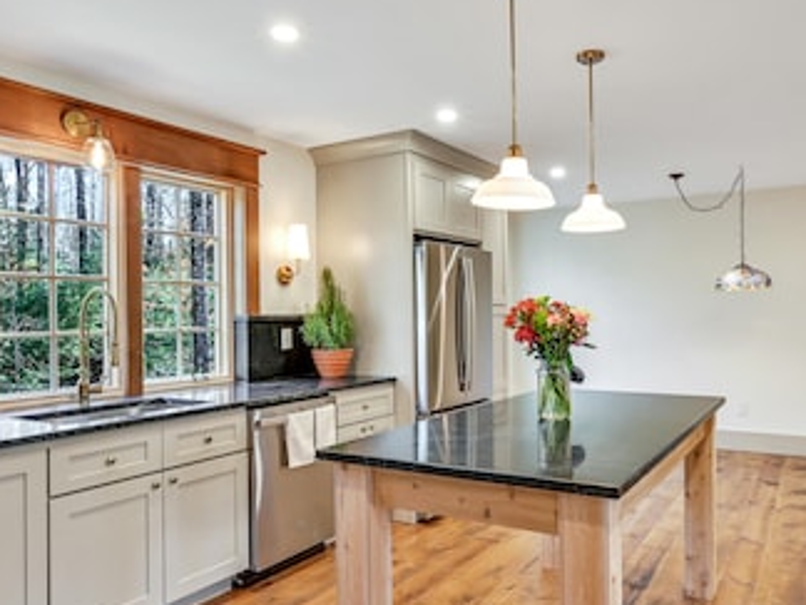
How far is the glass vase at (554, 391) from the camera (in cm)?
270.7
